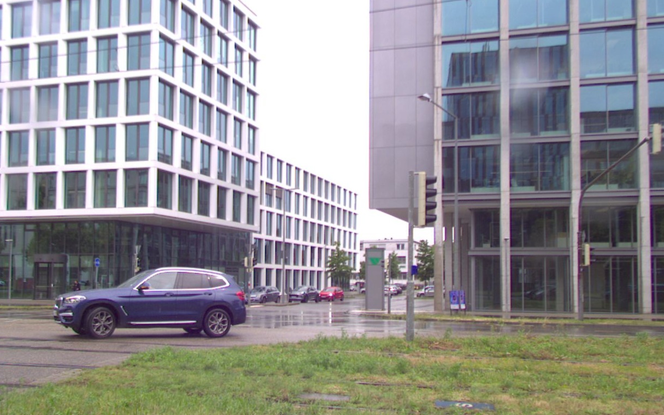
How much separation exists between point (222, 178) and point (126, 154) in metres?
10.8

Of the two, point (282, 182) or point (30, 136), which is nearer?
point (30, 136)

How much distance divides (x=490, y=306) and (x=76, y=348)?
1239 inches

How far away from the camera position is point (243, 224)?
51.8 metres

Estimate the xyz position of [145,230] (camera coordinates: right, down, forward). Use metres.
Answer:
(-16.00, 1.90, 45.33)

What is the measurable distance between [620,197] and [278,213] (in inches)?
1620

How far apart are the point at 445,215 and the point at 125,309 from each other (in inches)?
1220

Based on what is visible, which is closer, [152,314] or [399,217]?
[152,314]

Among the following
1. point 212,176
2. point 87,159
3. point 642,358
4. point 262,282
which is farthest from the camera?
point 262,282

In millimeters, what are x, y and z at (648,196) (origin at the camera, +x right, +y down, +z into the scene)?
(18855, -554, 35035)

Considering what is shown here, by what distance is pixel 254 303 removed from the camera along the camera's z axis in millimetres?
13800

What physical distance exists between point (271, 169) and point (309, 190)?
36.1 ft

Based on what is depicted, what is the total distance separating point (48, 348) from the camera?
403 inches

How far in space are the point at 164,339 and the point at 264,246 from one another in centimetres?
5219

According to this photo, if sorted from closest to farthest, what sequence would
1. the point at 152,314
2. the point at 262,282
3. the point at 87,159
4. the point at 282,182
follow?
the point at 152,314 < the point at 87,159 < the point at 262,282 < the point at 282,182

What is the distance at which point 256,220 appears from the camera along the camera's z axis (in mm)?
54357

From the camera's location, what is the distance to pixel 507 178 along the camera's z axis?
119 feet

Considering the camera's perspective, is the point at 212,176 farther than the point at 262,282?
No

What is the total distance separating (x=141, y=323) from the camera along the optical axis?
12.0 meters

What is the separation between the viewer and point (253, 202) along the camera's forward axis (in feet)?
179

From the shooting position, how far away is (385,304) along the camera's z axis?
36633 mm

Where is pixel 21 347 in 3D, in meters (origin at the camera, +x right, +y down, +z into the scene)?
(-6.36, 2.76, 10.41)

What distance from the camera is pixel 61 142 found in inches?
1629
